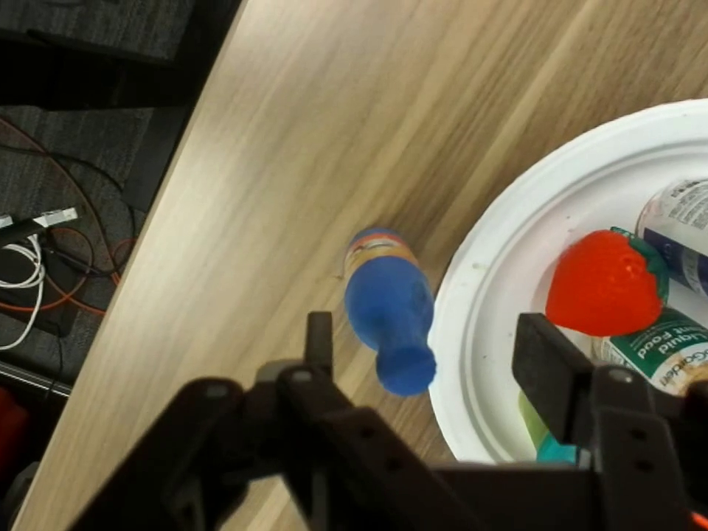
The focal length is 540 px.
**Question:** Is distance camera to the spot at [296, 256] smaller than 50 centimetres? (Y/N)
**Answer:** Y.

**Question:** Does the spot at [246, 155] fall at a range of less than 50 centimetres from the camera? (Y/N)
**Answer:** Y.

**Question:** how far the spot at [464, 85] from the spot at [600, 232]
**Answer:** 8 centimetres.

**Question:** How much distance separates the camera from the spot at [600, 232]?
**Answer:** 23 centimetres.

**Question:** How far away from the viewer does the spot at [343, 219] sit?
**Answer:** 25 centimetres.

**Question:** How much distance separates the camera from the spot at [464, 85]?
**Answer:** 24 centimetres.

